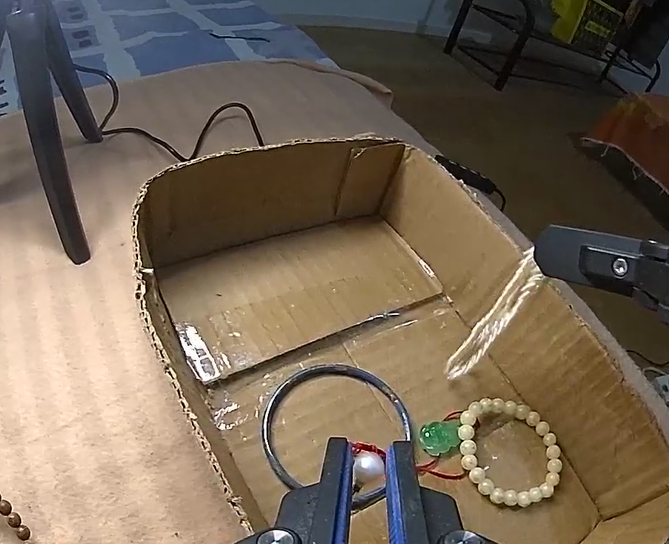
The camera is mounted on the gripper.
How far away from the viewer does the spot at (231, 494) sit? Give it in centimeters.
12.0 cm
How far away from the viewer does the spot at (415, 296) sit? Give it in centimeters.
26.8 cm
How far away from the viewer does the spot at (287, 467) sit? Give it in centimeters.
18.6 cm
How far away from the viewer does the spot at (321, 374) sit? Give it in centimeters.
22.2 cm
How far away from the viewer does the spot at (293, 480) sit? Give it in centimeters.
18.2 cm
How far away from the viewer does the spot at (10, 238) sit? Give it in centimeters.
24.8 cm
